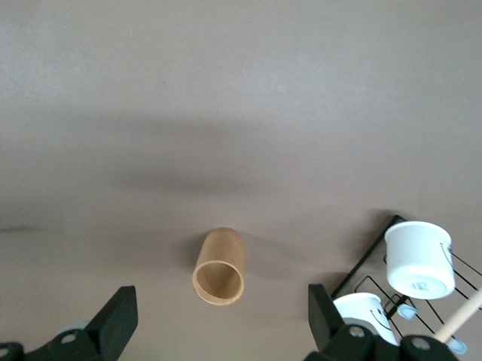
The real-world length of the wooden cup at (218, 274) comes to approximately 13.8 cm.
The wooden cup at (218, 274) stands 12.9 cm high.
